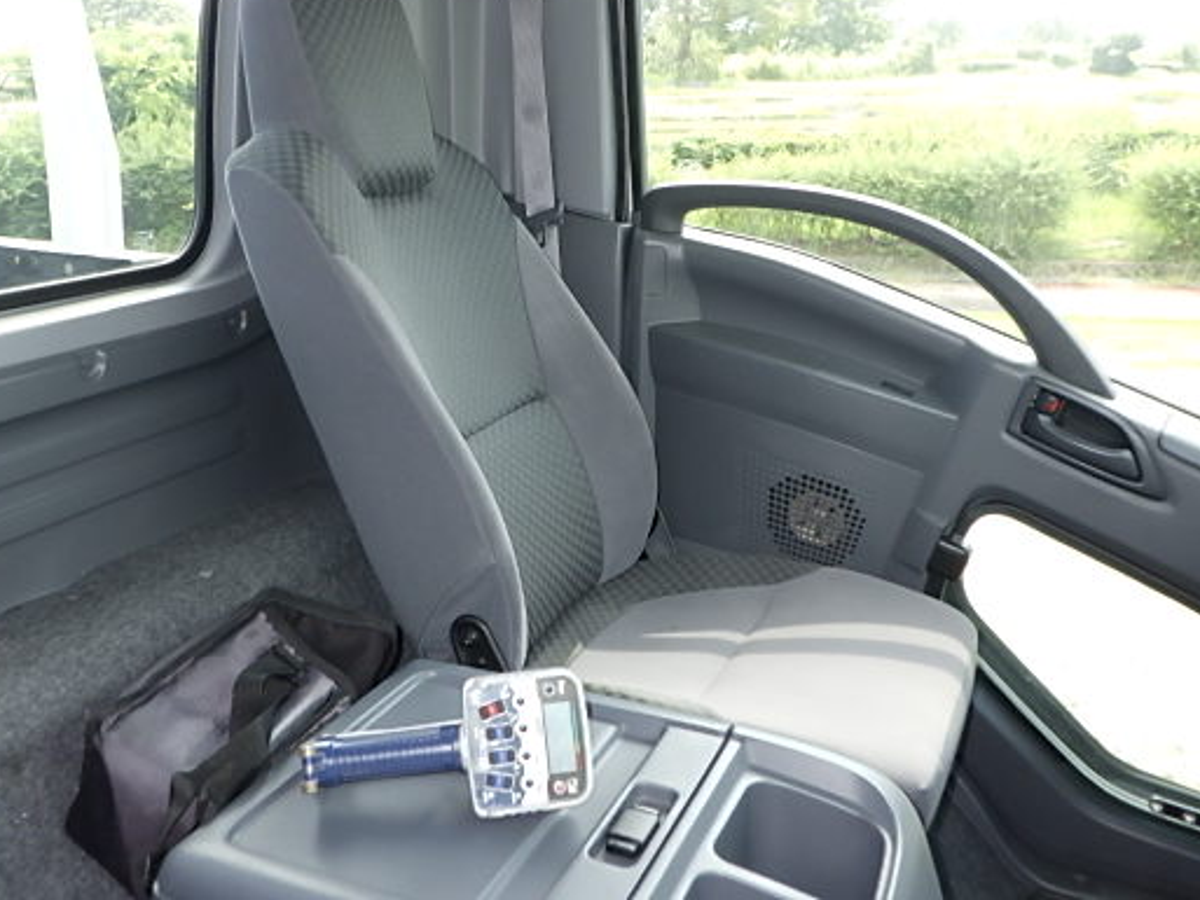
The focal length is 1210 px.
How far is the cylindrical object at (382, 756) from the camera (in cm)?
98.0
